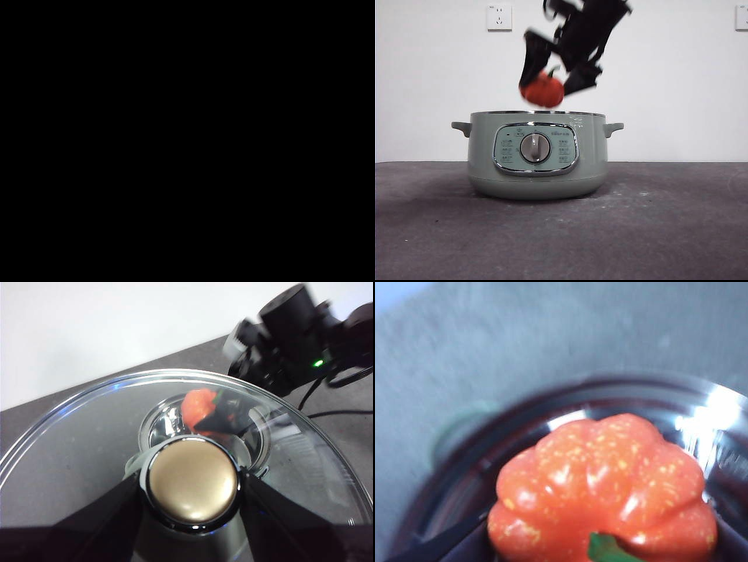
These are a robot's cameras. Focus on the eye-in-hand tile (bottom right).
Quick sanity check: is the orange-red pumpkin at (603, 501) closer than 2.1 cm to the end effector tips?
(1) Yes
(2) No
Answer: (2) No
